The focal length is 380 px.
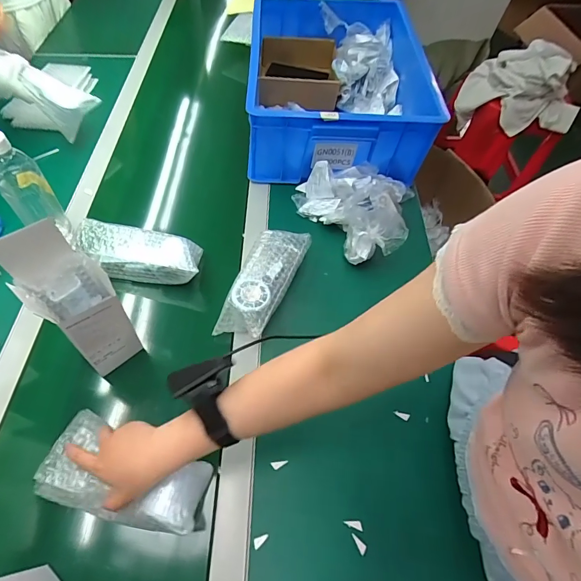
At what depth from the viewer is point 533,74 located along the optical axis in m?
1.193

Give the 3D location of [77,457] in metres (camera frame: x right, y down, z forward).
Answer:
(-0.257, 0.199, 0.437)

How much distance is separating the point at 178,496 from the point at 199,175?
4.394 ft

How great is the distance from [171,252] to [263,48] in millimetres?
659

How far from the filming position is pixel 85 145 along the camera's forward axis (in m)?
0.888

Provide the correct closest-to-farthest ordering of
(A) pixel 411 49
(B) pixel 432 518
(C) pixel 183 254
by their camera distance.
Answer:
(B) pixel 432 518
(C) pixel 183 254
(A) pixel 411 49

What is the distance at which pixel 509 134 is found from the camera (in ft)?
4.230

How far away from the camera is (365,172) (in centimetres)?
71.7

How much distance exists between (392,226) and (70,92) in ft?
2.254

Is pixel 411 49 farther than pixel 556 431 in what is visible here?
Yes

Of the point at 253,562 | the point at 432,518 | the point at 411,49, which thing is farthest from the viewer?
the point at 411,49

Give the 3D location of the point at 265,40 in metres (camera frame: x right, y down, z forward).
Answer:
(-0.065, -0.617, 0.894)

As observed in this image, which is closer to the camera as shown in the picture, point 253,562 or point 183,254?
point 253,562

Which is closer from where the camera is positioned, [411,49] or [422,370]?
[422,370]

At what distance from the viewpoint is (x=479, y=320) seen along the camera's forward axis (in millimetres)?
259

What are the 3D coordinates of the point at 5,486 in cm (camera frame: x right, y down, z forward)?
(-52.7, 36.0, 66.0)

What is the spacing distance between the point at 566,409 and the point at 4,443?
862 mm

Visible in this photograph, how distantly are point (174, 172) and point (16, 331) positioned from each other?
1.293m

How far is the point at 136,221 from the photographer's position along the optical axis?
89.85 inches

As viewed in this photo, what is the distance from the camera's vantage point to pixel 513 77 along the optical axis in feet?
3.904

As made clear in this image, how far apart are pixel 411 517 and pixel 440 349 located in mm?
295

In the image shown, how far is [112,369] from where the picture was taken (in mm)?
531

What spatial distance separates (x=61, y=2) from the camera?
40.98 inches
